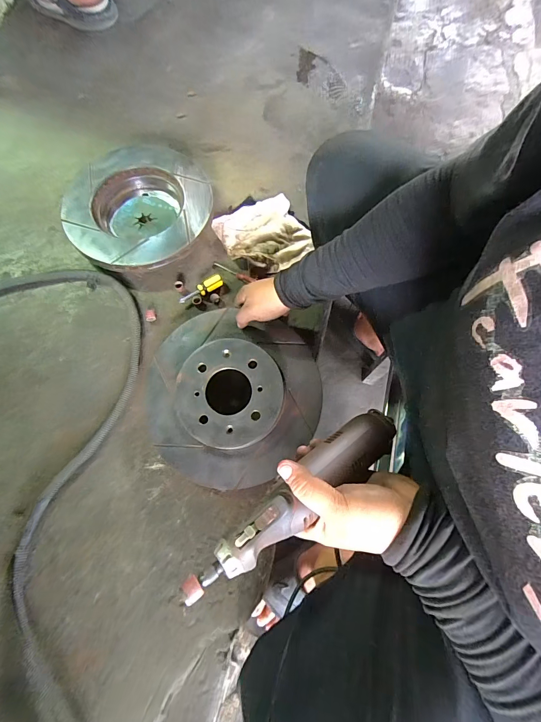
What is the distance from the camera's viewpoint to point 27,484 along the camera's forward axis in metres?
0.47

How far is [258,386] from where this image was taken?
1.515 feet

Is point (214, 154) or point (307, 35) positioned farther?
point (307, 35)

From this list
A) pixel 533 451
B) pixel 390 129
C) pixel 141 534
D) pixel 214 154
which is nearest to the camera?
pixel 533 451

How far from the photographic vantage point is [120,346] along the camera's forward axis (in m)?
0.54

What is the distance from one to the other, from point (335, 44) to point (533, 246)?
947 mm

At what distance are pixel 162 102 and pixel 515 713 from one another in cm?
101.3

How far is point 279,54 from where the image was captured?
782 millimetres

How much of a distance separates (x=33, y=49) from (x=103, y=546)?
106.3 centimetres

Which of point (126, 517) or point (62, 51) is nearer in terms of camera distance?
point (126, 517)

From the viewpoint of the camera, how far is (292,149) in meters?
0.69

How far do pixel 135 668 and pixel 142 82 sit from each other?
1.04 meters

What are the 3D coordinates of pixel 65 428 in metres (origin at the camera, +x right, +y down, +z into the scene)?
(-0.305, 0.100, 0.500)

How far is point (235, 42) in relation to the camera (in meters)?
0.80

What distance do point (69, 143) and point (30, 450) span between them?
618mm

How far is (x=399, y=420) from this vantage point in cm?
51.4

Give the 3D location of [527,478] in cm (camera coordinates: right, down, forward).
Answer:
(12.1, 5.5, 15.8)

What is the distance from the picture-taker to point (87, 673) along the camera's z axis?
405 millimetres

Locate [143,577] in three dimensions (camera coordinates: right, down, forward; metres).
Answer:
(-0.166, 0.283, 0.440)

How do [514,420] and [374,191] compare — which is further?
[374,191]

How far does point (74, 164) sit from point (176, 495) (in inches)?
25.81

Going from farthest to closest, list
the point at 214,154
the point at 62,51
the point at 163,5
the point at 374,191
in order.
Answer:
the point at 163,5
the point at 62,51
the point at 214,154
the point at 374,191

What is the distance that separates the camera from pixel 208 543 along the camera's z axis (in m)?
0.46
